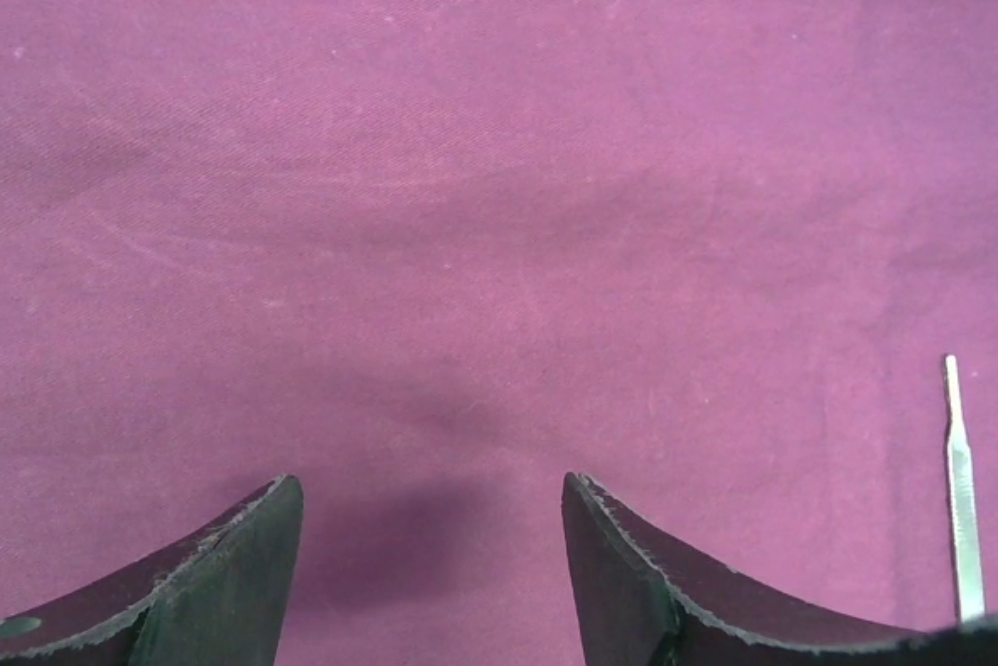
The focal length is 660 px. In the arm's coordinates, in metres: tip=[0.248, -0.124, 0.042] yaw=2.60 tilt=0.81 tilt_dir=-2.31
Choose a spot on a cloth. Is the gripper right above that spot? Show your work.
Cloth: pixel (434, 240)
Where the gripper would land: (414, 460)
Gap right in the image ≈ 0.005 m
Gap up in the image ≈ 0.059 m
Image right, in the arm's axes = (cos(yaw), sin(yaw)) = (cos(2.60), sin(2.60)) = (-0.857, 0.516)
Image up, in the arm's axes = (-sin(yaw), cos(yaw)) = (-0.516, -0.857)
Move = gap right · image right + gap up · image up = 0.005 · (-0.857, 0.516) + 0.059 · (-0.516, -0.857) = (-0.035, -0.048) m
Goal = tip + move = (0.248, -0.124) + (-0.035, -0.048) = (0.213, -0.172) m
Length of the move = √((-0.035)² + (-0.048)²) = 0.059 m
Lined up (within 0.02 m)? 0.059 ≥ 0.02, so no
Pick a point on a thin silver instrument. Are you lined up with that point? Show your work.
Thin silver instrument: pixel (958, 456)
Where the gripper would land: (414, 460)
Gap right in the image ≈ 0.187 m
Gap up in the image ≈ -0.005 m
Image right, in the arm's axes = (cos(yaw), sin(yaw)) = (cos(2.60), sin(2.60)) = (-0.857, 0.516)
Image up, in the arm's axes = (-sin(yaw), cos(yaw)) = (-0.516, -0.857)
Move = gap right · image right + gap up · image up = 0.187 · (-0.857, 0.516) + (-0.005) · (-0.516, -0.857) = (-0.158, 0.101) m
Goal = tip + move = (0.248, -0.124) + (-0.158, 0.101) = (0.090, -0.023) m
Length of the move = √((-0.158)² + 0.101²) = 0.188 m
Lined up (within 0.02 m)? 0.188 ≥ 0.02, so no
